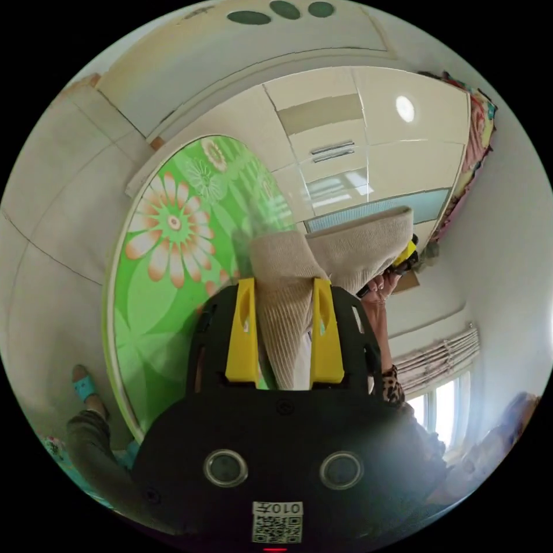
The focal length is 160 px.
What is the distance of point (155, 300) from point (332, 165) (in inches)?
47.46

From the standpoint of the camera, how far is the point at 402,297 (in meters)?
2.14

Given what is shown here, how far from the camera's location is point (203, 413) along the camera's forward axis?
4.1 centimetres

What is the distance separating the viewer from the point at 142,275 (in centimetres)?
6.3

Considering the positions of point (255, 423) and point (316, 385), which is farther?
point (316, 385)

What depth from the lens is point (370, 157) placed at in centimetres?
84.5

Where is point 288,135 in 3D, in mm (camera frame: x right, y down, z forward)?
(67, -815, 735)

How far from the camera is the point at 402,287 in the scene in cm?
219.2

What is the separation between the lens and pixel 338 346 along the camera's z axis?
0.233 feet

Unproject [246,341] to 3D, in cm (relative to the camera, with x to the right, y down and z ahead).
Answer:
(-1.5, 3.2, 7.6)

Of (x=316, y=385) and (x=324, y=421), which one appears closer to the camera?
(x=324, y=421)

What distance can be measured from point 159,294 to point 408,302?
116.00 inches

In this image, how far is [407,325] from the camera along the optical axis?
1.91 meters

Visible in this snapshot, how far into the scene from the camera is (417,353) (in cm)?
160.7

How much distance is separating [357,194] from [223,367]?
4.662ft

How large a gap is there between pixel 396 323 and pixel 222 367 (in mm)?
2774

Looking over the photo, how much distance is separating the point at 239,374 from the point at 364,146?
50.85 inches

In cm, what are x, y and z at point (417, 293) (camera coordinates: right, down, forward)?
(226.9, 26.0, 202.5)

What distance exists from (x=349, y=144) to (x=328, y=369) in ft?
4.00

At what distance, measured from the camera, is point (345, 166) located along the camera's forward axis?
91.0 centimetres
